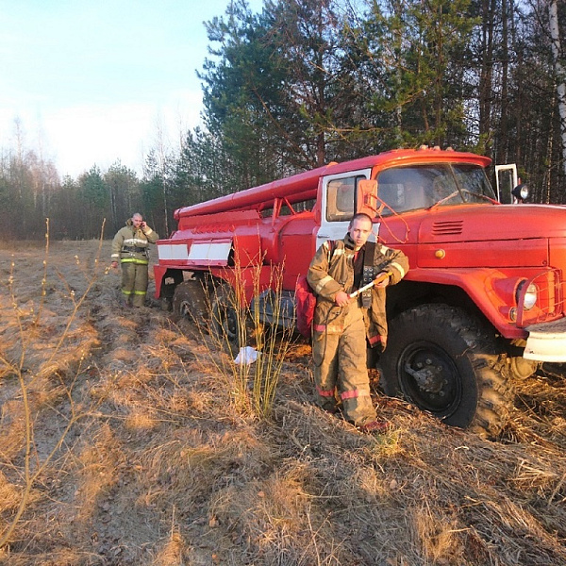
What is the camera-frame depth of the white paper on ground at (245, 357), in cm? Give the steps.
Edge pixels: (236, 355), (259, 355)
Physical span across the line of sight ≈ 25.3 cm
Span in the image = 259 - 236 = 23 px
Focal length ≈ 460 px
Distance = focal length · physical span / span in the image = 460 · 25.3 / 23 = 506.0 cm
